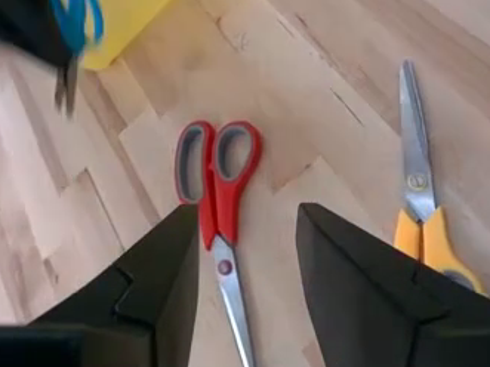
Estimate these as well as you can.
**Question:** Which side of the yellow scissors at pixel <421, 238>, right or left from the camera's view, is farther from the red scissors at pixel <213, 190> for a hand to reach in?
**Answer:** right

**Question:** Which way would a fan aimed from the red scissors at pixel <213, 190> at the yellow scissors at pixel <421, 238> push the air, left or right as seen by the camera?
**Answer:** right

